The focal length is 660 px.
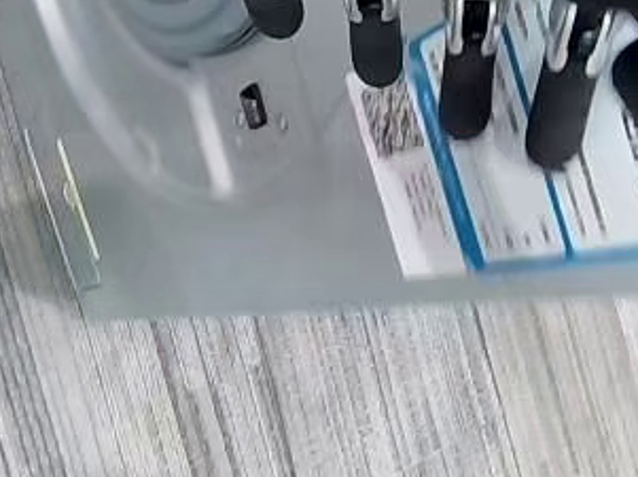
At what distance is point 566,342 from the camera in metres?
0.889

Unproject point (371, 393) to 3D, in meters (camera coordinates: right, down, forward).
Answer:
(0.062, 0.172, 0.751)

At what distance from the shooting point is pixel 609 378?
0.921 metres

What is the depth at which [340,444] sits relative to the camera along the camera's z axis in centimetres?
73.0

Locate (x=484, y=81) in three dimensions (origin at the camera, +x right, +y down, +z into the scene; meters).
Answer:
(0.041, -0.039, 0.156)

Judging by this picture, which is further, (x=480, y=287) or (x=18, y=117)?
(x=18, y=117)

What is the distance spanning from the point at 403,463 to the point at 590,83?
693 millimetres

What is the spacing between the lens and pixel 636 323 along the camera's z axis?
96.0cm

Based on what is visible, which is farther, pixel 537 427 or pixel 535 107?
pixel 537 427

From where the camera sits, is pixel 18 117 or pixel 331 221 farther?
pixel 18 117

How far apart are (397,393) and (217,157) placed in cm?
52.6

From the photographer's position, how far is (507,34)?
0.494 feet

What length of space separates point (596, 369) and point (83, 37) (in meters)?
0.797

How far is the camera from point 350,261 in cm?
24.0

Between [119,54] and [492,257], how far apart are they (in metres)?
0.264

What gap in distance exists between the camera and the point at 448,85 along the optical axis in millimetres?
162

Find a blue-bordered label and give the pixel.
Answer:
[522,193]

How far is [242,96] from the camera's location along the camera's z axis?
27.2 centimetres
